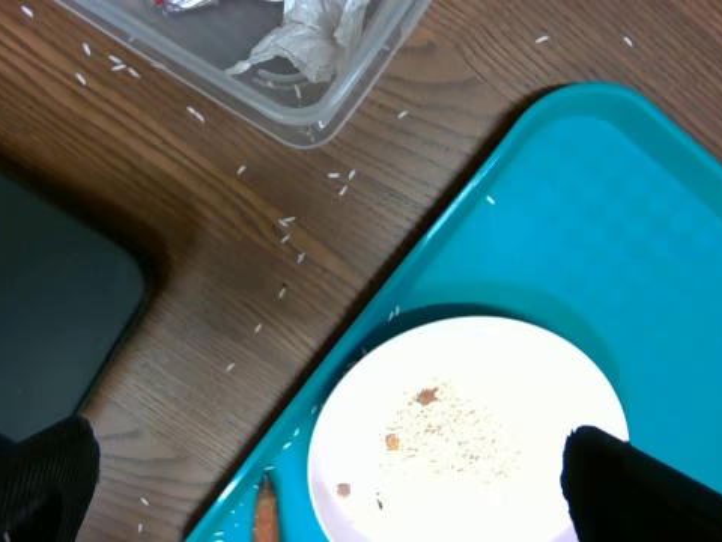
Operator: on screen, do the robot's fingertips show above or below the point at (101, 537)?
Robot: above
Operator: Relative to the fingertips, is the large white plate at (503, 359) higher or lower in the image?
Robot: higher
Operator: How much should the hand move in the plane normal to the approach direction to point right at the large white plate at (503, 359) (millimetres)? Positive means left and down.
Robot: (-99, 98)
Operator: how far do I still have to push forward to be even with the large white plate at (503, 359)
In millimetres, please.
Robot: 162
